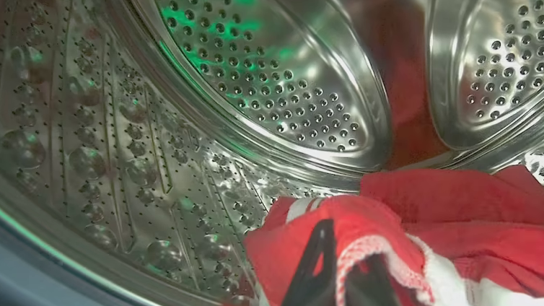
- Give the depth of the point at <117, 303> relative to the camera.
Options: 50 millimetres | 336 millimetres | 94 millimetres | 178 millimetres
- 178 millimetres
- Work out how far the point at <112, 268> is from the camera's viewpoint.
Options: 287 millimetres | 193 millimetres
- 193 millimetres
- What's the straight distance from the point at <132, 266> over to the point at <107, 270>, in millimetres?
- 13 millimetres.
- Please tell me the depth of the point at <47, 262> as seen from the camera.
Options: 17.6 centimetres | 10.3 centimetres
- 17.6 centimetres
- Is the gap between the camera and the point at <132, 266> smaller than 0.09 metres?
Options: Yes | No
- No
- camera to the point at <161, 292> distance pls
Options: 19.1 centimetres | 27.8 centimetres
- 19.1 centimetres
